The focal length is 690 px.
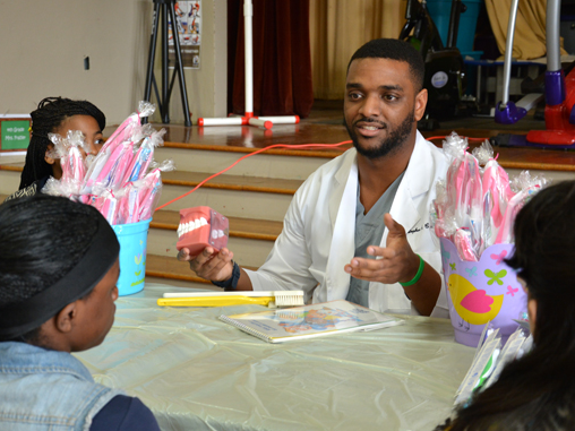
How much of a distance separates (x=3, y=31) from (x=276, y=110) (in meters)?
2.24

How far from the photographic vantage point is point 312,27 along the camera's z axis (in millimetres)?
6411

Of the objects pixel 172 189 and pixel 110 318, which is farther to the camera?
pixel 172 189

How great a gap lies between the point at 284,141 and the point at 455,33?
176 cm

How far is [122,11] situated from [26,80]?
95 cm

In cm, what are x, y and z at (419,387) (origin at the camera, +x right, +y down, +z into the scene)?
(21, 28, 111)

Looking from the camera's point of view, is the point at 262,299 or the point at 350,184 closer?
the point at 262,299

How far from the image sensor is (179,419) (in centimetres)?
102

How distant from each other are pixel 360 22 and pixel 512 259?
5652 millimetres

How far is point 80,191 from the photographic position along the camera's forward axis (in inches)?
60.8

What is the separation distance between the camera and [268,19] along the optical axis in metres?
5.31

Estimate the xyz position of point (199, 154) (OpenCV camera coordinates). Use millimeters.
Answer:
(-466, -324, 3675)

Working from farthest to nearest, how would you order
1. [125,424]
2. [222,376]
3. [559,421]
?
1. [222,376]
2. [125,424]
3. [559,421]

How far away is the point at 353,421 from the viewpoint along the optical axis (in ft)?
3.24

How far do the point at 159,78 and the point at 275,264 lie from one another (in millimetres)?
3121

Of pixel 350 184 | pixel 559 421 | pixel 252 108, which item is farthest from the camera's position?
pixel 252 108

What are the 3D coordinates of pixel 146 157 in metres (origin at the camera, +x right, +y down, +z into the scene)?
(-0.33, -0.14, 1.63)

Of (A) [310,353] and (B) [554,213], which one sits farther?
(A) [310,353]

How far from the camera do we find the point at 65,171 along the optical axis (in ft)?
5.16

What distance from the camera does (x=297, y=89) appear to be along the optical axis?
540cm

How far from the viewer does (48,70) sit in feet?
13.0

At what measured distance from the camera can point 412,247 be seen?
178 cm

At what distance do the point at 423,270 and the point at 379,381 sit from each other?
0.47 metres
